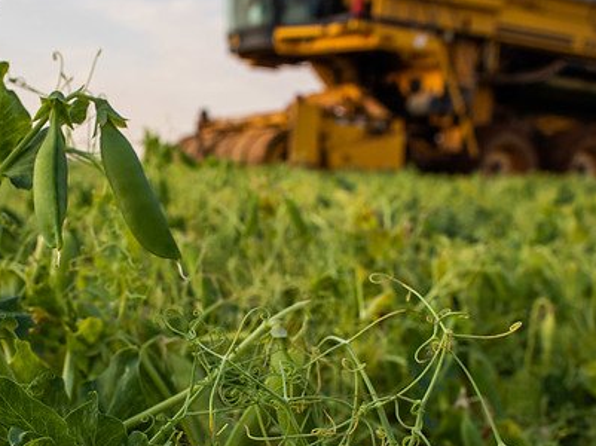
The estimated depth of the pea stem @ x=232, y=351 from the camera is 44.3 cm.
The camera depth at the surface at x=119, y=304 is 59.0 cm.
The Euclidean distance from the pea stem @ x=232, y=351 to the surface at x=119, y=304 measures 15.7 cm.
